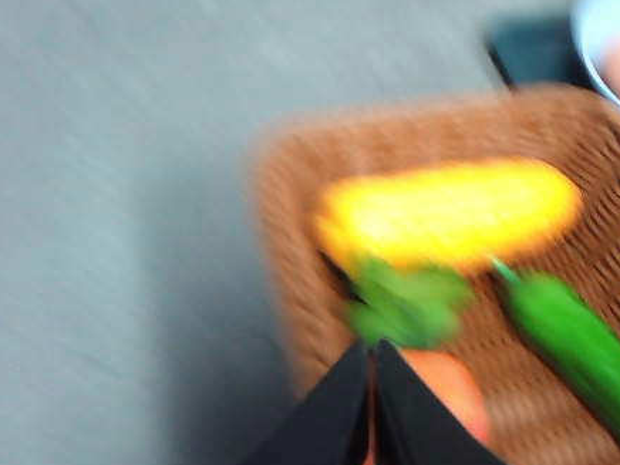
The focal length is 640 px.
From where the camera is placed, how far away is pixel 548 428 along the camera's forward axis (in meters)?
0.277

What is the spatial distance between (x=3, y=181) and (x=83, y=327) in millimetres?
105

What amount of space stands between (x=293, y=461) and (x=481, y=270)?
0.827 ft

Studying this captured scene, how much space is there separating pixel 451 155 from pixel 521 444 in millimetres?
143

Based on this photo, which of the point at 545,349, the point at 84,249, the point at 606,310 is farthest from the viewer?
the point at 84,249

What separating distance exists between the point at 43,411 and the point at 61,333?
0.120 feet

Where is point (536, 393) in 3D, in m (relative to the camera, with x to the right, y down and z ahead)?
(0.102, 0.072, 0.286)

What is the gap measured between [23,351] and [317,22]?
28.5 centimetres

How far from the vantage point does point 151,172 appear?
1.229 feet

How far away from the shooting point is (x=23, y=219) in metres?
0.354

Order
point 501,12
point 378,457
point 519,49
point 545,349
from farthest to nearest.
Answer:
point 501,12, point 519,49, point 545,349, point 378,457

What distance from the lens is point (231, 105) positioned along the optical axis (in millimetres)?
408

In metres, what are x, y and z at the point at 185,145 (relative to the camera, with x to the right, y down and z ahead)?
(-0.072, -0.051, 0.387)

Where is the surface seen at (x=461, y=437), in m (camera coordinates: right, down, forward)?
(0.020, 0.028, 0.087)

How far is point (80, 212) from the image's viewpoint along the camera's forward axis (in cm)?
35.8

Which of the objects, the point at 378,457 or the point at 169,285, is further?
the point at 169,285

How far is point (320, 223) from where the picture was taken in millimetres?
293

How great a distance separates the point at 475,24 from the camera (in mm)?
463

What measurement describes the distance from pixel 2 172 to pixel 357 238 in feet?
0.692

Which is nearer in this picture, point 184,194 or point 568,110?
point 568,110

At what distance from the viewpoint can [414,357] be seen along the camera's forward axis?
0.837ft

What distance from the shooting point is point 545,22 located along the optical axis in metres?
0.464

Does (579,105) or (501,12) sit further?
(501,12)
